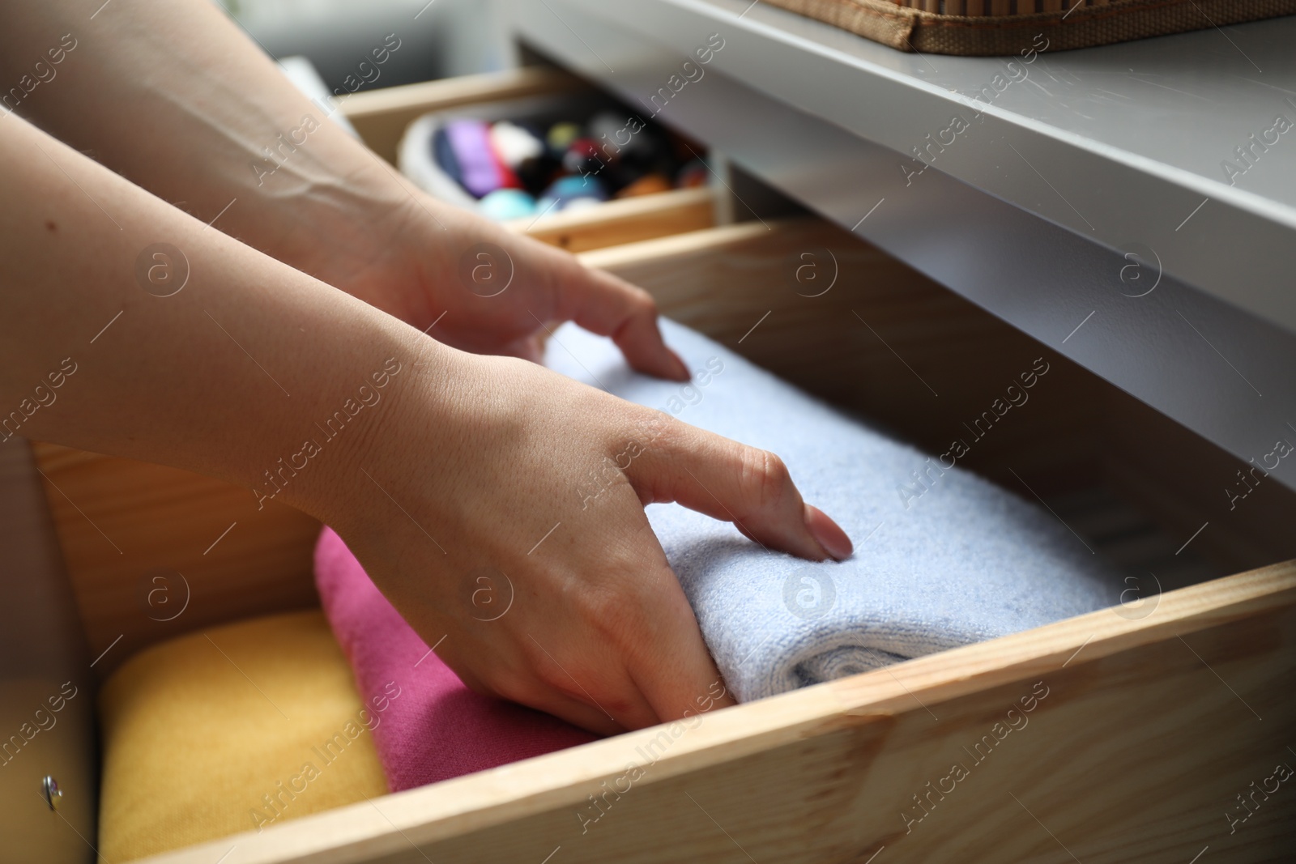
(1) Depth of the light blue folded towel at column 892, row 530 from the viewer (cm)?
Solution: 52.9 cm
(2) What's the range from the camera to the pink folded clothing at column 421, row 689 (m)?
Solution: 0.526 m
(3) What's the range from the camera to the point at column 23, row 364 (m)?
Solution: 0.433 m
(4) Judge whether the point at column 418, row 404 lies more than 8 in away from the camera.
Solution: yep
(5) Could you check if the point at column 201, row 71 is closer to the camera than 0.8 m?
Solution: yep
